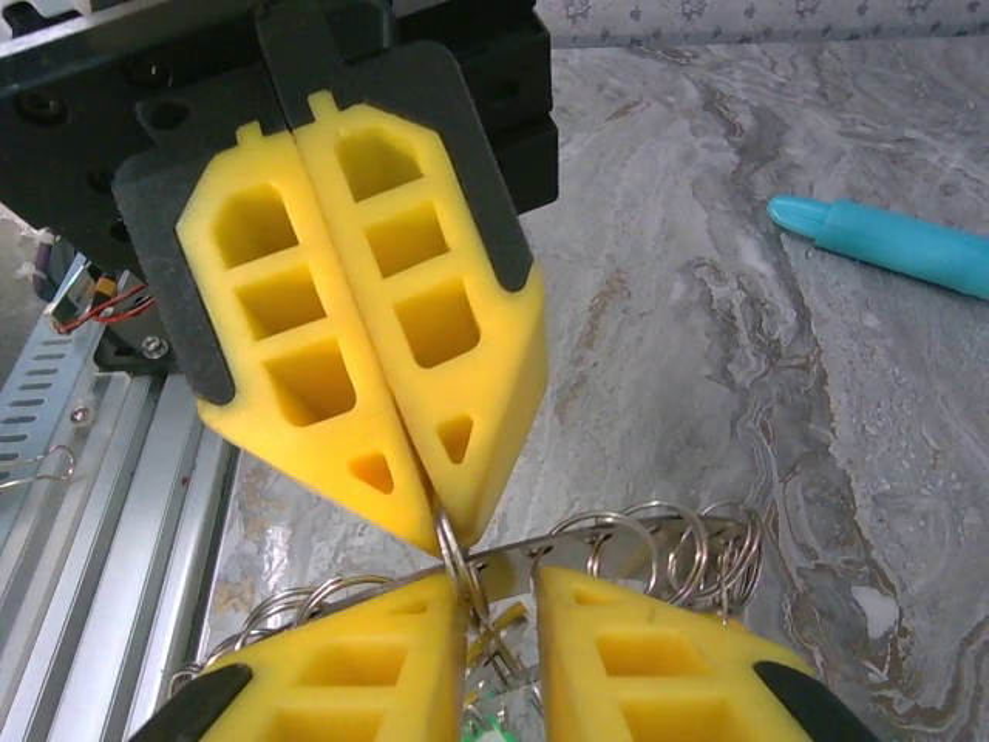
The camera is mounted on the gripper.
**gripper to the turquoise pen: go left or go right?**
right

**what's the forward distance to the turquoise pen from the fingertips along the tool axis
Measure in centimeters. Digits only.**
28.7

